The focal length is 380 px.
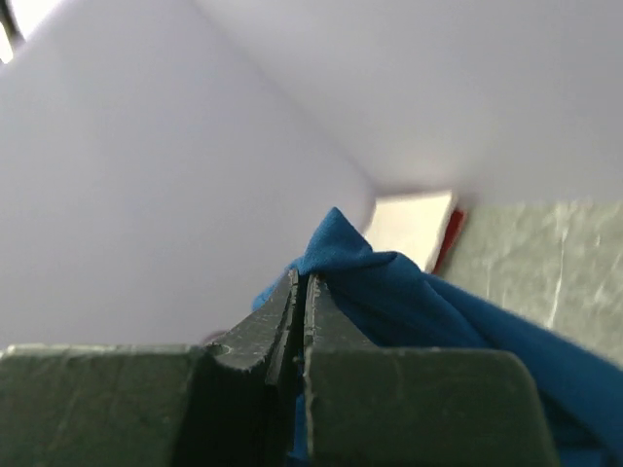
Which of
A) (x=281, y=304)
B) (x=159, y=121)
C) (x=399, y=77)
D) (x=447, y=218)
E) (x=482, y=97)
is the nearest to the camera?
(x=281, y=304)

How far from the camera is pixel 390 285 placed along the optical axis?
0.143m

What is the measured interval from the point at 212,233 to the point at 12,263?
0.354 meters

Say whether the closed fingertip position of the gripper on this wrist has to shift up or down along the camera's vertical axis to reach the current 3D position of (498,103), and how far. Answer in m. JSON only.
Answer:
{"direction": "up", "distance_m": 0.233}

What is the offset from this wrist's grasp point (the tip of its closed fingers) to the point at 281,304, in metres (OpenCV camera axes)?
(-0.005, 0.002, -0.043)

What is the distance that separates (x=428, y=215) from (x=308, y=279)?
77.8 cm

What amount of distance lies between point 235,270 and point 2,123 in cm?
49.5

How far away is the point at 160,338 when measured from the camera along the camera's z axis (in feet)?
2.573

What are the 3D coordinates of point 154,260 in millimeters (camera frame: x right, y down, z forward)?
(-336, 58, 776)

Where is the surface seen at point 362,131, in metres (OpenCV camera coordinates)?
(0.102, -0.236, 0.905)

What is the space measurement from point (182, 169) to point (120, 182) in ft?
0.405

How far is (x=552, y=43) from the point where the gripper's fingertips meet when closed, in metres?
0.548

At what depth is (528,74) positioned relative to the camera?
563mm

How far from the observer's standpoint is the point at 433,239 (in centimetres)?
82.0

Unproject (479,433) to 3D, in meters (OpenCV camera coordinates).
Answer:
(0.012, 0.016, 0.029)

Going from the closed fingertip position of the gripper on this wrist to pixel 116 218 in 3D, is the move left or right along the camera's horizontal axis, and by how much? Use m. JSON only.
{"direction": "left", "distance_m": 0.387}

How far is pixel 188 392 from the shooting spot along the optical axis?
32 millimetres

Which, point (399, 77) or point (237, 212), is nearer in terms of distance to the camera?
point (399, 77)

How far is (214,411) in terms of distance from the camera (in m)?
0.039

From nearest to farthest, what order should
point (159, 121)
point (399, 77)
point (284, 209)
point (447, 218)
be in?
point (399, 77), point (159, 121), point (447, 218), point (284, 209)

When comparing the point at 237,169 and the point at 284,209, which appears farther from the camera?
the point at 284,209

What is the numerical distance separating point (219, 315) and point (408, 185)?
57.1 centimetres

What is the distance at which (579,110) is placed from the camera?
570mm

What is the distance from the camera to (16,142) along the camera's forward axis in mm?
643

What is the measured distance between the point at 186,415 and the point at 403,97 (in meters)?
0.776

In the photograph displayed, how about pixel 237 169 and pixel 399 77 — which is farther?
pixel 237 169

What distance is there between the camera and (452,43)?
58.2cm
